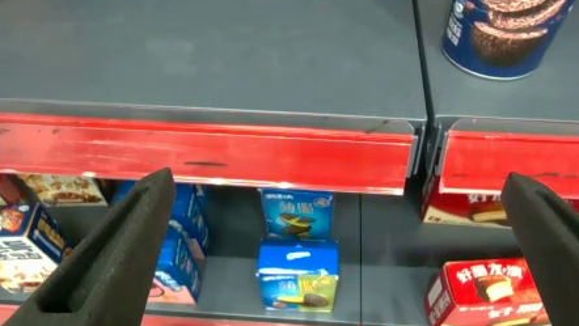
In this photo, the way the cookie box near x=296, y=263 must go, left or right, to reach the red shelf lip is left.
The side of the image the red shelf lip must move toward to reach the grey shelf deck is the right.
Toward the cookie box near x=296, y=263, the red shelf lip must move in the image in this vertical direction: down.
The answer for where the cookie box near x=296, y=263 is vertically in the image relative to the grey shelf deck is down.
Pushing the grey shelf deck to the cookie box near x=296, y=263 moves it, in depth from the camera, farther
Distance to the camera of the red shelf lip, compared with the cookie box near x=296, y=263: closer.
